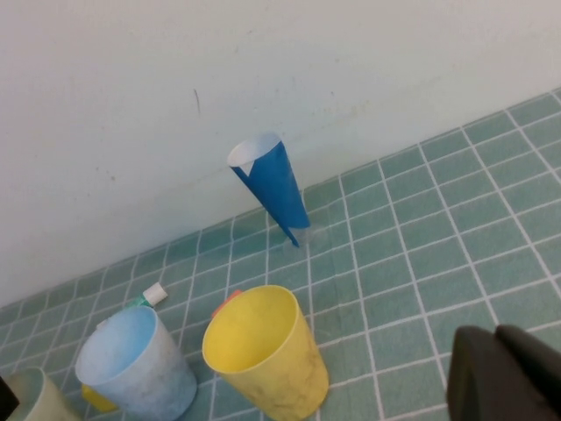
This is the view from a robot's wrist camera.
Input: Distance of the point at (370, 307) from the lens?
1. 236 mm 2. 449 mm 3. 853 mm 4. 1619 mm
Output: 2. 449 mm
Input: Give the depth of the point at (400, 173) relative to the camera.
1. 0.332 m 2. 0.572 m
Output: 2. 0.572 m
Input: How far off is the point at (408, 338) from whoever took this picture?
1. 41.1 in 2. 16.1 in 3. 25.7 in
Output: 2. 16.1 in
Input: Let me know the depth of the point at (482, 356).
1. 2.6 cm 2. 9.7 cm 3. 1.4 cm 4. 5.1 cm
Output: 2. 9.7 cm
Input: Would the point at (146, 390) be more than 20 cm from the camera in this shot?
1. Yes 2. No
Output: 1. Yes
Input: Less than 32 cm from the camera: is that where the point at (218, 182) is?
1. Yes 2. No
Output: 2. No
